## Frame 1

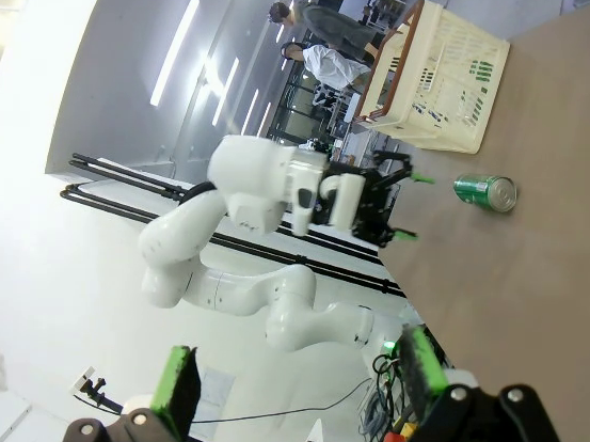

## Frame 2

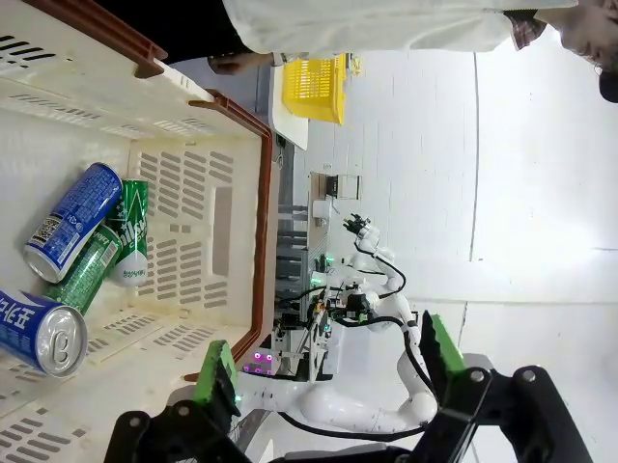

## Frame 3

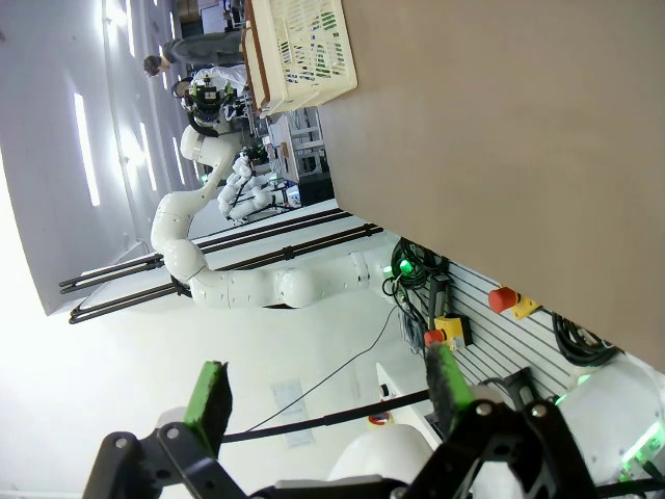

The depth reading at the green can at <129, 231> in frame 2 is 0.4 metres.
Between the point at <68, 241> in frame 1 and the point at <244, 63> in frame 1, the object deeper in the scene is the point at <244, 63> in frame 1.
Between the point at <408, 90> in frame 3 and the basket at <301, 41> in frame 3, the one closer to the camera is the point at <408, 90> in frame 3.
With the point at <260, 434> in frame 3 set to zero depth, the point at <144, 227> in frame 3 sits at 3.1 metres.
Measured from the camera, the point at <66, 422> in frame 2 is 0.2 metres away.
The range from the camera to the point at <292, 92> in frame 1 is 5.7 metres.
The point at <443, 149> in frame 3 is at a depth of 0.5 metres.
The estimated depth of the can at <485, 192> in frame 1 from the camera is 0.5 metres.
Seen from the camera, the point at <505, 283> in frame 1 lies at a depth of 0.5 metres.
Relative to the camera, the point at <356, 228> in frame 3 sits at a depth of 1.8 metres.
